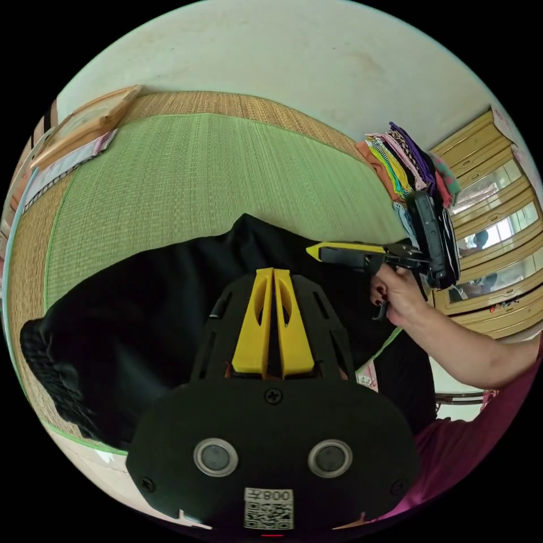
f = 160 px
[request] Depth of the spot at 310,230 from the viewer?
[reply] 491 mm or so.
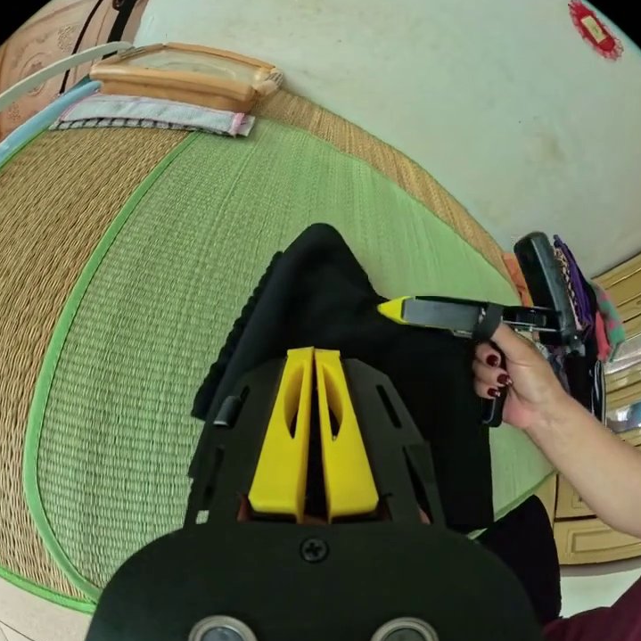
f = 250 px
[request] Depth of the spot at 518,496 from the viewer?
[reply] 551 mm or so.
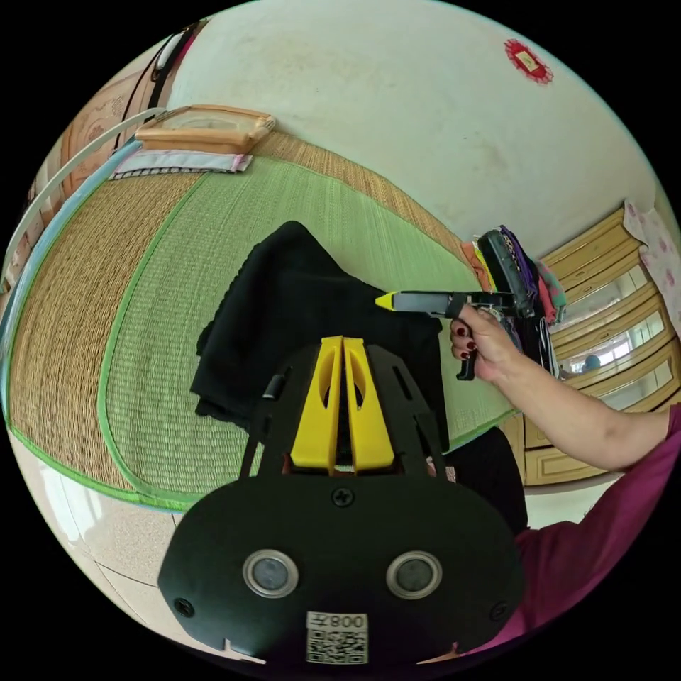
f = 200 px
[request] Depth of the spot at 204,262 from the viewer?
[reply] 360 mm or so.
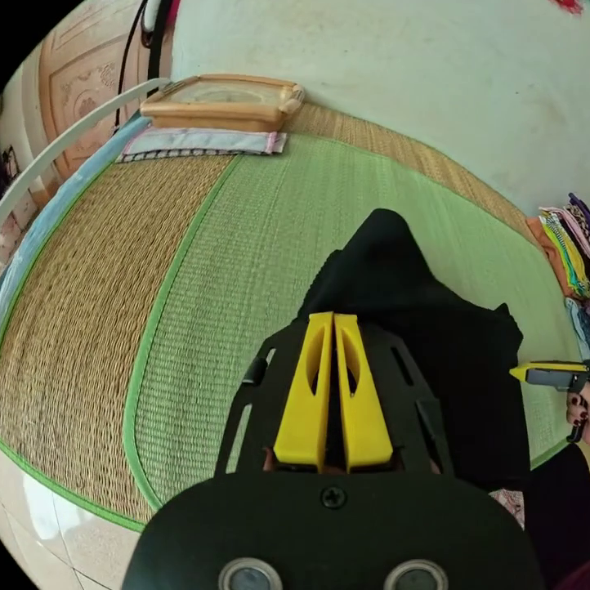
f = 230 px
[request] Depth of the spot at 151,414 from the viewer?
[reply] 285 mm or so.
